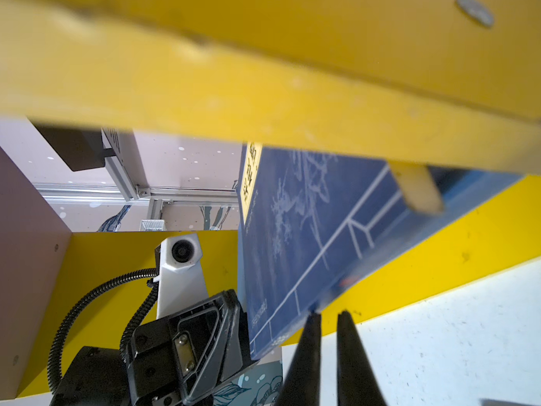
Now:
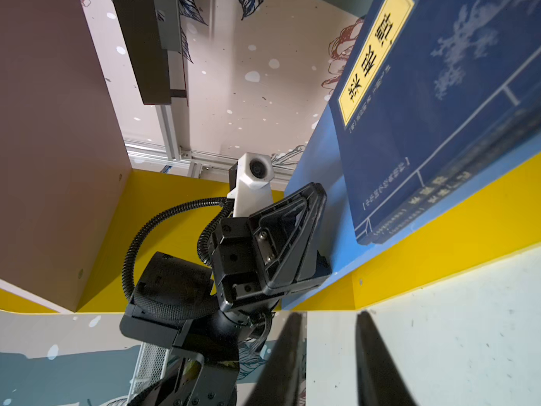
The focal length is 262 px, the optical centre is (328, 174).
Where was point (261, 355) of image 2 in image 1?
[239, 384]
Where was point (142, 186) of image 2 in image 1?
[84, 250]
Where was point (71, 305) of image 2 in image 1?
[9, 394]
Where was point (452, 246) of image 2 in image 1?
[377, 289]
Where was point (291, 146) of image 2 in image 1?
hidden
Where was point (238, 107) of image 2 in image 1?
[190, 143]
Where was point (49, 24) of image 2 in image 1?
out of view
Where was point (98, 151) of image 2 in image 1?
[19, 236]
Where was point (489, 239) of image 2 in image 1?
[401, 286]
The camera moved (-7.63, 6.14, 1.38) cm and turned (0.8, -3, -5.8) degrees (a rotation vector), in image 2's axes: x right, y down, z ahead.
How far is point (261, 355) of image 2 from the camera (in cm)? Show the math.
Match in image 1: (239, 384)
Lens distortion: small, but non-square pixels can throw off triangulation
Depth by eye ≈ 68.8 cm
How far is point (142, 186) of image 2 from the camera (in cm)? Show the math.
Match in image 1: (84, 250)
Lens distortion: small
Corrected for the turn = (84, 250) rotated by (-0.8, 3, 5.8) degrees = (101, 227)
Parallax in x = 101 − 142 = -41 px
Pixels from centre = 101 − 328 = -227 px
Depth = (focal length × move right − pixels from centre × move ahead) / parallax = (262 × (-7.63) − (-227) × 1.38) / (-41) = (-1999.06 − (-313.26)) / (-41) = -1685.8 / (-41) = 41.1 cm
